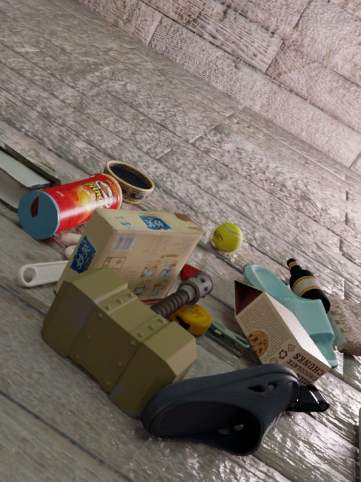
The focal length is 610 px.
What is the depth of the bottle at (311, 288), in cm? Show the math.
Edges: (289, 258), (327, 312)
True size ≈ 14.5 cm
Apparent size = √((327 − 289)² + (312 − 258)²) = 66 px
Distance = focal length × true size ÷ apparent size = 610 × 14.5 ÷ 66 = 134.0 cm
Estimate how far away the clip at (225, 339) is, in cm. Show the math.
Edges: (211, 322), (249, 348)
True size ≈ 7.7 cm
Apparent size = √((249 − 211)² + (348 − 322)²) = 46 px
Distance = focal length × true size ÷ apparent size = 610 × 7.7 ÷ 46 = 102.1 cm
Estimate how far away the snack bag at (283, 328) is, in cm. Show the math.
Edges: (235, 280), (310, 384)
True size ≈ 22.0 cm
Apparent size = √((310 − 235)² + (384 − 280)²) = 128 px
Distance = focal length × true size ÷ apparent size = 610 × 22.0 ÷ 128 = 104.8 cm
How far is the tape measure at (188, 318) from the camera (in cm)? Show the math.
Edges: (176, 310), (206, 330)
True size ≈ 6.0 cm
Apparent size = √((206 − 176)² + (330 − 310)²) = 36 px
Distance = focal length × true size ÷ apparent size = 610 × 6.0 ÷ 36 = 101.7 cm
